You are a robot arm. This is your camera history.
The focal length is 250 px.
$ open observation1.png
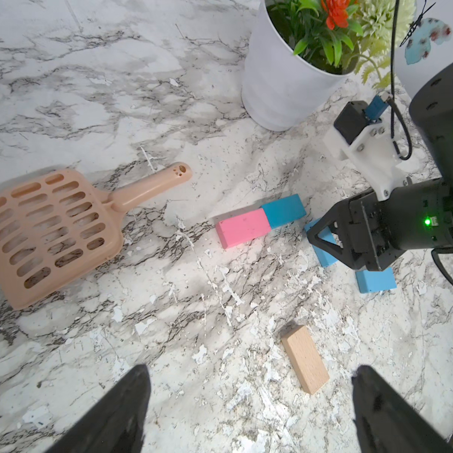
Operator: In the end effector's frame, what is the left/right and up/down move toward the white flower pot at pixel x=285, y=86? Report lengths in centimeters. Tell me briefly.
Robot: Just 4.0 cm to the right and 9.5 cm up.
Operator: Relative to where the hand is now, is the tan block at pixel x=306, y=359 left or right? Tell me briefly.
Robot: Right, as far as I can tell.
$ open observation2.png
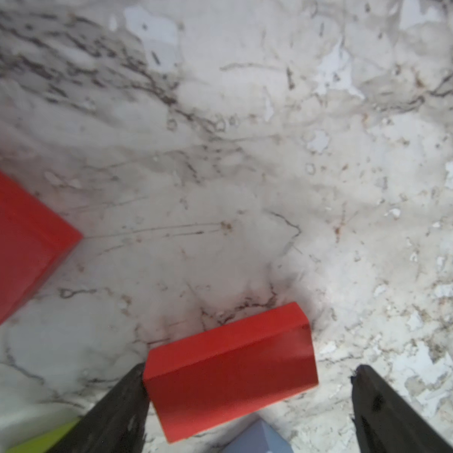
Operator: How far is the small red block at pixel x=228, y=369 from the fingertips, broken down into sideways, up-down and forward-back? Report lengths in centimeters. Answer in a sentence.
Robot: The small red block at pixel x=228, y=369 is 0.7 cm to the left, 0.7 cm up and 0.3 cm back.
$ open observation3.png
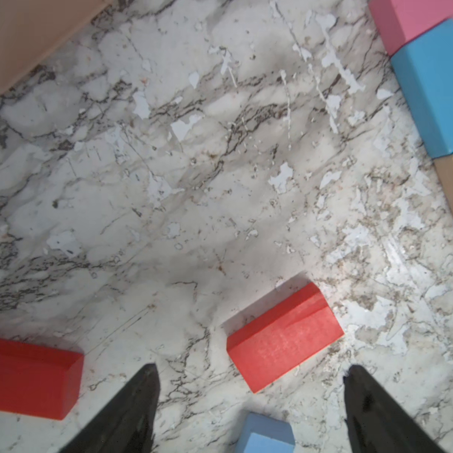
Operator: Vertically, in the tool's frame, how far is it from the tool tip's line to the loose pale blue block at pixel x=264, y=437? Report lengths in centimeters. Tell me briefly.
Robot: Target offset 7.6 cm down.
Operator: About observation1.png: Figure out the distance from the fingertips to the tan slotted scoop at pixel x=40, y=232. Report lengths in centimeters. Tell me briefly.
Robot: 21.2 cm, roughly.
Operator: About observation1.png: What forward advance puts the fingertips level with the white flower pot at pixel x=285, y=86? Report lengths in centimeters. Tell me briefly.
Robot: Something like 26.5 cm.
